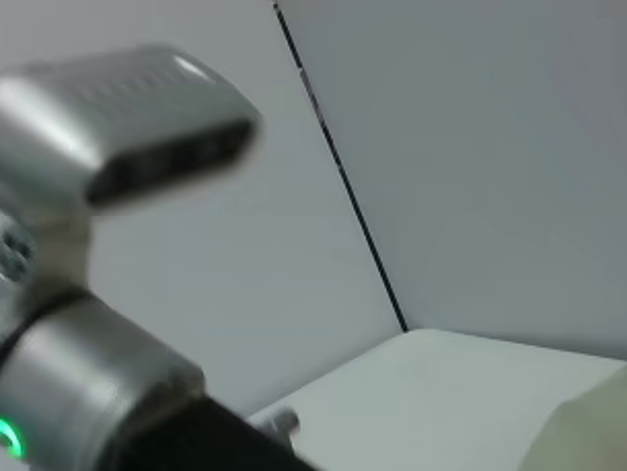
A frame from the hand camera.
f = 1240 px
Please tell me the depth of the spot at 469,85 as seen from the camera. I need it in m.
0.817
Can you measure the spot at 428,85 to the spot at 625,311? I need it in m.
0.206
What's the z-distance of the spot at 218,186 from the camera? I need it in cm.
96.4
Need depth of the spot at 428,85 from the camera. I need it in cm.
85.6
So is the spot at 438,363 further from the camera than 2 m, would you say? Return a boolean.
false
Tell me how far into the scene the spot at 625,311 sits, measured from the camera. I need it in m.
0.781
